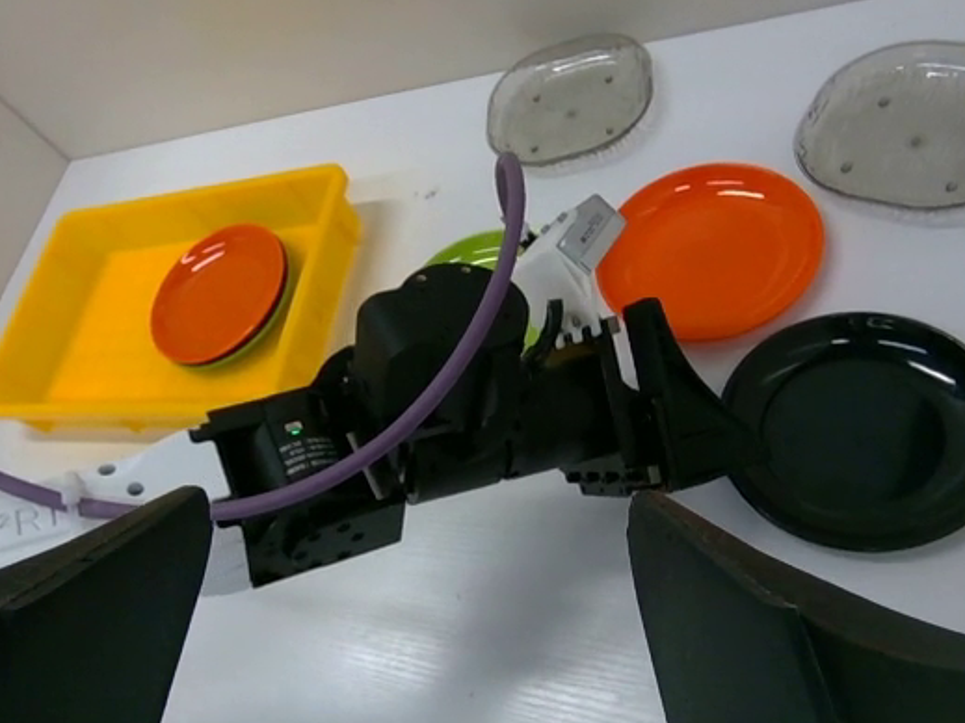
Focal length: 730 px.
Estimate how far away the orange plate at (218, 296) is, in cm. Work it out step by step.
Physical size ≈ 15.0 cm
Edges: (159, 348), (280, 242)
Apparent size = √((280 - 159)² + (348 - 242)²) = 161 px
Distance from the camera = focal length × physical size / apparent size = 730 × 15.0 / 161 = 68.0 cm
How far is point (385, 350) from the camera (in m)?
0.288
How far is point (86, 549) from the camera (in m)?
0.106
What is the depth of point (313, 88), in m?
0.764
